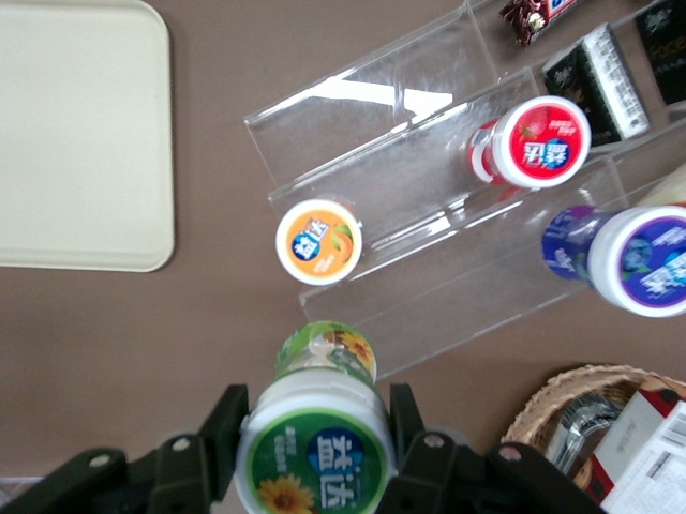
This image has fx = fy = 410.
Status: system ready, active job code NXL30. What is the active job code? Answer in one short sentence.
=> The active job code is NXL30.
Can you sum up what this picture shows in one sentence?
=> A black gripper is at a small bottle with a white lid, above a brown surface with a clear stepped rack of other small containers, a pale tray and a woven basket.
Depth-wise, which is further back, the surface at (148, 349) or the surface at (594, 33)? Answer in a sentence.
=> The surface at (148, 349) is further.
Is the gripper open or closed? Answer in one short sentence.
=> The gripper is partly open, with its jaws on either side of a bottle.
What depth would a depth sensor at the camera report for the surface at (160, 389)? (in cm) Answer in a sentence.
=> That's 46.4 cm.
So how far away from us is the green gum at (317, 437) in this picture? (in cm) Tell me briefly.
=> About 12.9 cm.
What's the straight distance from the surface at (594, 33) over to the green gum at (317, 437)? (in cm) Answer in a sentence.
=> It's about 29.7 cm.
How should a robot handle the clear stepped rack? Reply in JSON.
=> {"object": "clear stepped rack", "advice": "Avoid bumping or tilting it, since the items resting on it could slide or topple; clear them off before moving it."}
